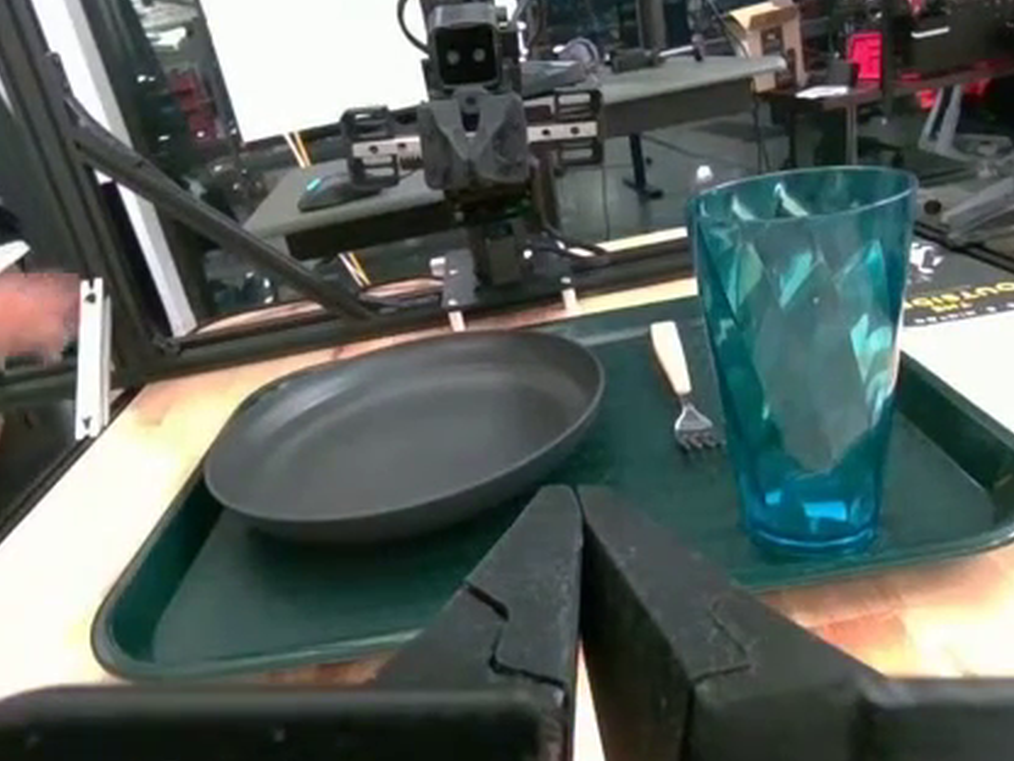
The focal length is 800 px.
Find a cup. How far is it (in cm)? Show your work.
Location: (798, 232)
Edge pixels: (712, 359), (898, 359)
Apparent span = 898 - 712 = 186 px
Physical span ≈ 7.3 cm
Distance from the camera = focal length × physical span / apparent span = 800 × 7.3 / 186 = 31.4 cm
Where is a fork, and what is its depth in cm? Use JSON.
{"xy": [695, 430], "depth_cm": 47.5}
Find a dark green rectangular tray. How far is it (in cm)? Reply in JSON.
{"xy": [230, 603], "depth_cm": 40.7}
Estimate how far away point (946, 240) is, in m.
0.653
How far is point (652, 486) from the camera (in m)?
0.437
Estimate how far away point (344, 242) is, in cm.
99.8
